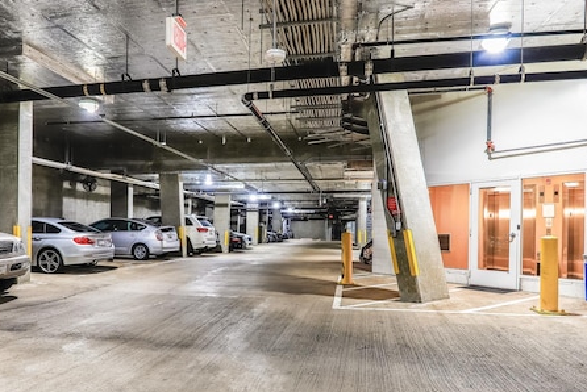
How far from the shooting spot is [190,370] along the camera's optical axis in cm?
333

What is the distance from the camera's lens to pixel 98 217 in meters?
18.5

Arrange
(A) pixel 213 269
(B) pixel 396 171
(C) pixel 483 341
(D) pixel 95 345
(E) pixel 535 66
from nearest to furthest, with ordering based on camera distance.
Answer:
1. (D) pixel 95 345
2. (C) pixel 483 341
3. (B) pixel 396 171
4. (E) pixel 535 66
5. (A) pixel 213 269

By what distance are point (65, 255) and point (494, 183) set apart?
1073 centimetres

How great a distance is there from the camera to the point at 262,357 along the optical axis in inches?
150

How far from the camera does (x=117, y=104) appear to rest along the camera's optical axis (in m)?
10.3

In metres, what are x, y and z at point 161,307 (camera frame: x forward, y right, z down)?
(5.95, -2.16, 1.81)

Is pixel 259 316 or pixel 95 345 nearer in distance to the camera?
pixel 95 345

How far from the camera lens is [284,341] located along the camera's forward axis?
14.5 ft

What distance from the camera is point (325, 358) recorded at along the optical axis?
3.89 m

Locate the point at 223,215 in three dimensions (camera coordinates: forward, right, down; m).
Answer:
(23.64, -4.45, 1.23)

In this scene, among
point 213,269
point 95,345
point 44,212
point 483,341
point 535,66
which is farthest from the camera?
point 44,212

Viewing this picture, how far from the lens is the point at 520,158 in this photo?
9.33 metres

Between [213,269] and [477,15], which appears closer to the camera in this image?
[477,15]

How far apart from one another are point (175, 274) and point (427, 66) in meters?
7.72

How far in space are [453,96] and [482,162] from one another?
1.89 meters

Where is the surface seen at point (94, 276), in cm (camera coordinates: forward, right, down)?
(909, -504, 204)

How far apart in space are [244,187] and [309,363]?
19944mm

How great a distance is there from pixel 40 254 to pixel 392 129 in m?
9.23

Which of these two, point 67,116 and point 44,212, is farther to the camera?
point 44,212

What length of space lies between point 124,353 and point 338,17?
18.4ft

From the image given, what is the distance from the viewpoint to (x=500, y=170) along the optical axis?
9.62 m

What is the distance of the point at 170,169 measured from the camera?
16170 mm
